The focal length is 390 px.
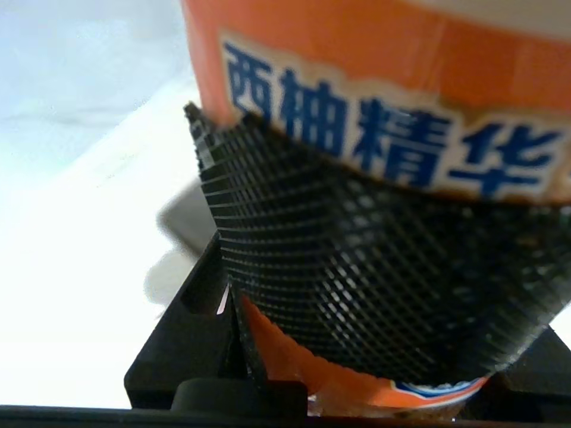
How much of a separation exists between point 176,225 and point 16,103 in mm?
215

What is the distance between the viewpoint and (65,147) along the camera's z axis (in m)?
0.481

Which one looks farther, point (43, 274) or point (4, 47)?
point (43, 274)

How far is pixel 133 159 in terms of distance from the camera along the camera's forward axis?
0.558m

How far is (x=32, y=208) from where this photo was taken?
1.631 ft

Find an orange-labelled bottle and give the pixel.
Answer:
[429, 89]

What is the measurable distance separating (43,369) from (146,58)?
387 mm

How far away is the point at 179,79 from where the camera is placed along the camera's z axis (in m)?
0.544

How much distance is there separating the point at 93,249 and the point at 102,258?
0.019 m

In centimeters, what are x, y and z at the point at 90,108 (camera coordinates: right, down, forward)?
(-23.3, -12.6, 47.3)

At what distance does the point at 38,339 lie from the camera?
46.5cm

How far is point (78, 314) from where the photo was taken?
476mm

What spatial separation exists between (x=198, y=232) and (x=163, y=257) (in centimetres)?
5.4

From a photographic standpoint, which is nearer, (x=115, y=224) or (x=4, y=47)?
(x=4, y=47)

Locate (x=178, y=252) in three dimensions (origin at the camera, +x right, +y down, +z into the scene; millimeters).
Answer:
(-137, 50, 502)

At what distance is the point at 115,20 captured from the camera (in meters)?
0.429

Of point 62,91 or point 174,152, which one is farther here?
point 174,152

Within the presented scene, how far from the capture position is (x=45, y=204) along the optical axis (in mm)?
505
